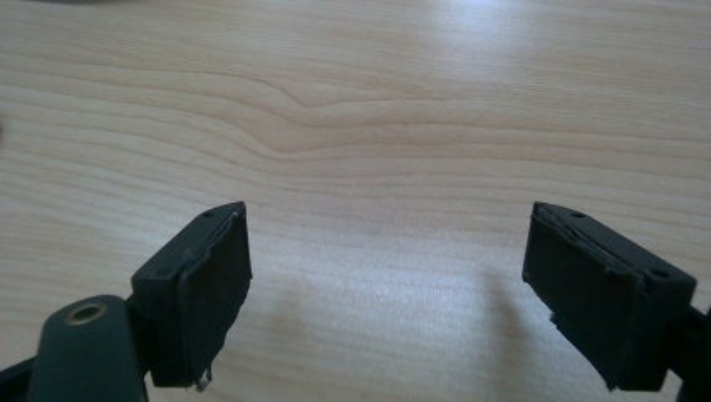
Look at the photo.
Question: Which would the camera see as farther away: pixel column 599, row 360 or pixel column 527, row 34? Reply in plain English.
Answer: That would be pixel column 527, row 34.

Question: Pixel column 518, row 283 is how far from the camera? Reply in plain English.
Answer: It's roughly 11.5 centimeters from the lens.

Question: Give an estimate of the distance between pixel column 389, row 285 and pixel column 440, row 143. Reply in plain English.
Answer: Roughly 6.1 centimeters.

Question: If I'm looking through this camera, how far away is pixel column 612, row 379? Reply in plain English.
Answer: The camera is 6.7 centimeters from pixel column 612, row 379.

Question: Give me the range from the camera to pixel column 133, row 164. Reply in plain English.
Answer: The depth is 14.9 centimeters.

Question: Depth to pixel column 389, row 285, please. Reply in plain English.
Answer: Approximately 11.8 centimeters.

